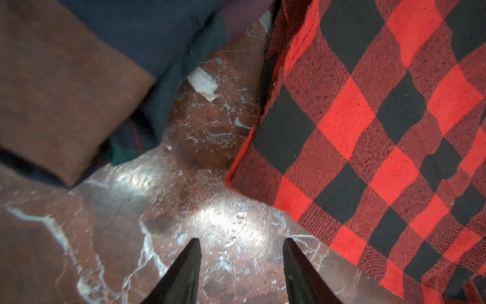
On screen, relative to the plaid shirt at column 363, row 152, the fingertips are lower.
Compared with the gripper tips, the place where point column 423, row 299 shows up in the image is lower.
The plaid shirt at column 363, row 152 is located 0.12 m from the end effector's fingertips.
